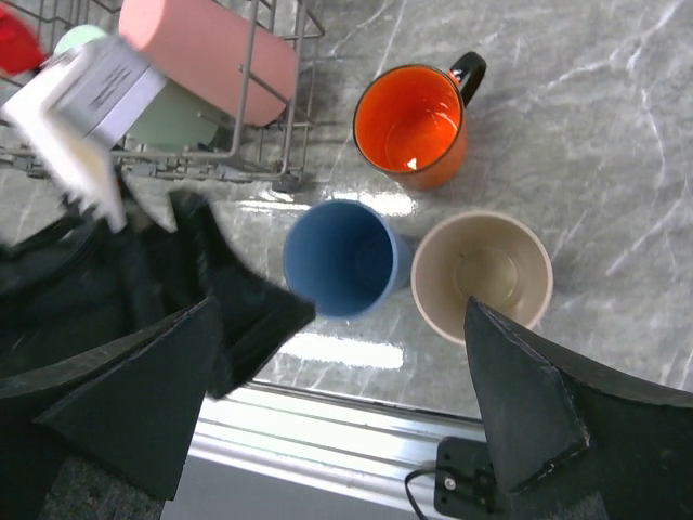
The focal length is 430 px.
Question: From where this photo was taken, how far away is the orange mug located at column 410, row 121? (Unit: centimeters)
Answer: Looks like 41 centimeters.

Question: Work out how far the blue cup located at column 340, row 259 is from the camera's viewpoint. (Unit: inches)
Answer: Maybe 15 inches.

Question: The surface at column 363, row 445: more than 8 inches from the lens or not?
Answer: Yes

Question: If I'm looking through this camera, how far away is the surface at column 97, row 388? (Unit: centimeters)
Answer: Roughly 8 centimeters from the viewpoint.

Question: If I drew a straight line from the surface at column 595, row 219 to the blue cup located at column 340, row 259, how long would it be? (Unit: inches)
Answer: The distance is about 9 inches.

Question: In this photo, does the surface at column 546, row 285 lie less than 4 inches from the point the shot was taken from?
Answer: No

